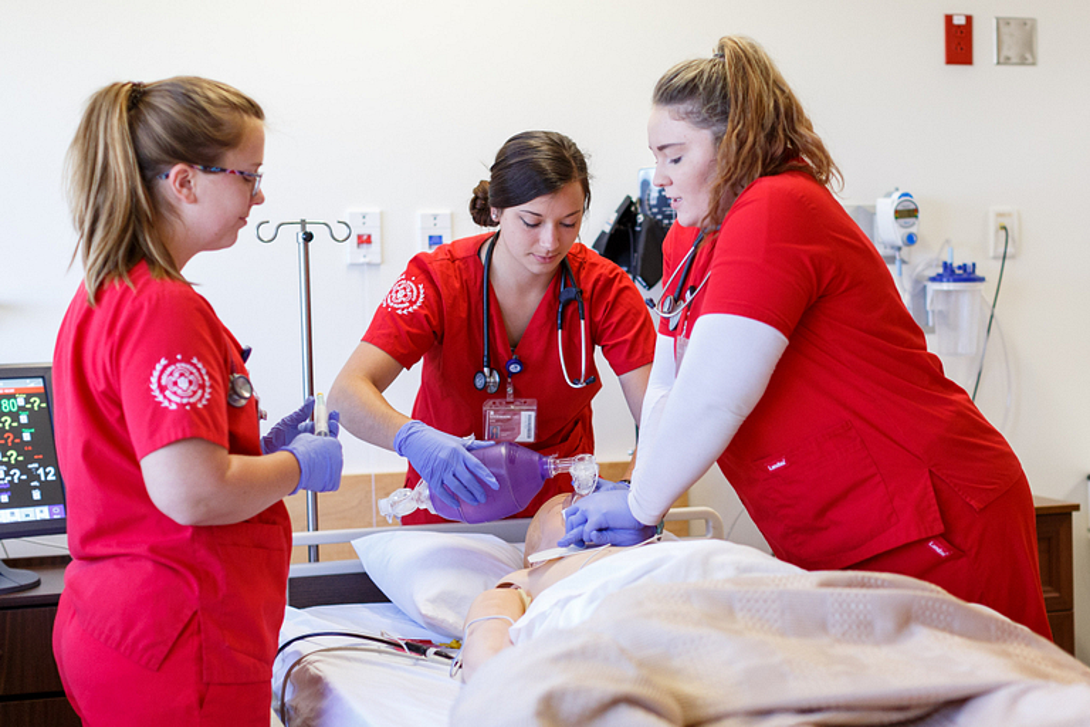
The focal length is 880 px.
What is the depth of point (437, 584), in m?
1.718
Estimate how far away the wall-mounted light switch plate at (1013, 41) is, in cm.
304.7
